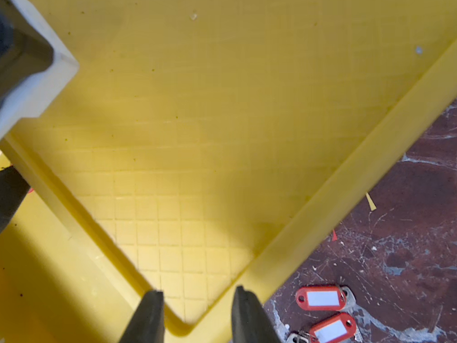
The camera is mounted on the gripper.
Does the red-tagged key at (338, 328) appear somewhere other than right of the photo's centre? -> no
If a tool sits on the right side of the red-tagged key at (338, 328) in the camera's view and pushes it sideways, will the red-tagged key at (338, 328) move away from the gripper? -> no
